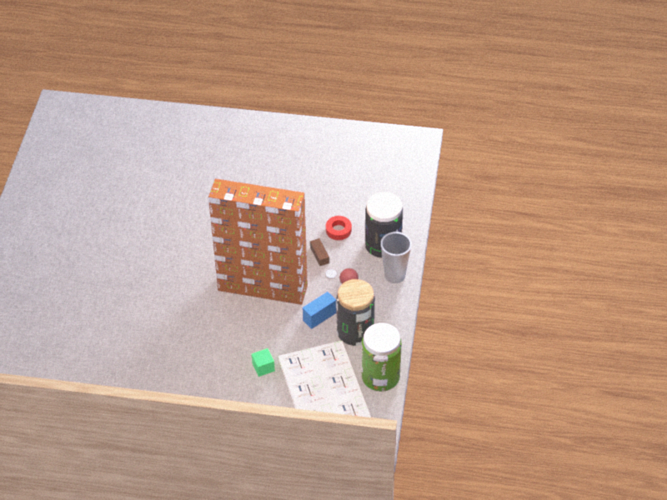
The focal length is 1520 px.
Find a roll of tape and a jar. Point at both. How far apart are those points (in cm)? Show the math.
Roll of tape: at (338, 222), depth ≈ 348.9 cm
Jar: at (382, 220), depth ≈ 333.1 cm
Gap in the image plane ≈ 9.5 cm
Depth gap = 348.9 − 333.1 = 15.8 cm
Straight-line distance = √(gap in the image plane² + depth gap²) = √(9.5² + 15.8²) = 18.4 cm
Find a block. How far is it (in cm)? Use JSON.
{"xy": [263, 362], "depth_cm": 319.8}
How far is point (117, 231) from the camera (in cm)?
348.9
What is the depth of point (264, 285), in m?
3.320
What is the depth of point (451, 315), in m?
4.438
